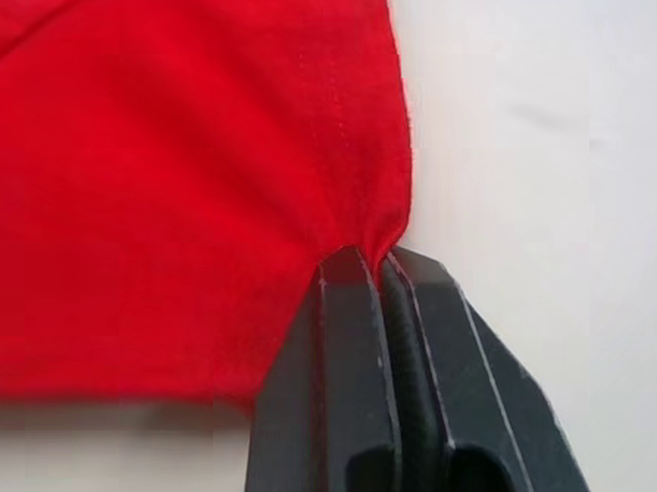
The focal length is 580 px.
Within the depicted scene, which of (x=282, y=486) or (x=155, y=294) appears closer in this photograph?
(x=282, y=486)

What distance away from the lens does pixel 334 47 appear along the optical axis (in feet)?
0.401

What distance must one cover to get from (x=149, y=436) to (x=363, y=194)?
57 mm

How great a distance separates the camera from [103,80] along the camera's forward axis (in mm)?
128

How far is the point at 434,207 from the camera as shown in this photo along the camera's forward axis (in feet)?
0.348

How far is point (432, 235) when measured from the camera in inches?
4.07

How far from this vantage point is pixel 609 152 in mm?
126

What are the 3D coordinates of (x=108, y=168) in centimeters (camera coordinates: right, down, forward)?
(-4.5, -1.6, 11.5)

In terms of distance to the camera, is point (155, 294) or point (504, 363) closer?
point (504, 363)

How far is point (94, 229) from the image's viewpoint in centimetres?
10.7

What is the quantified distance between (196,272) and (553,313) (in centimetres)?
6.3

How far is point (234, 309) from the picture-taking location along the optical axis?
0.100 m

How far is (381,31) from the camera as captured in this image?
125 millimetres

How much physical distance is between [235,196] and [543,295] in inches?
2.31

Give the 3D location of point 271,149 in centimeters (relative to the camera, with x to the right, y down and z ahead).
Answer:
(-1.1, -1.9, 11.2)

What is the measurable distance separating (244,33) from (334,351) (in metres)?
0.087

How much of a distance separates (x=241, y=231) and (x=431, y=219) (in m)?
0.035

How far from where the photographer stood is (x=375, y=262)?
96 millimetres

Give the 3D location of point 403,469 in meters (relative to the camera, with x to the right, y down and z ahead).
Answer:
(0.008, 0.025, 0.066)

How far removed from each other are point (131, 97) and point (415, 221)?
0.068 metres
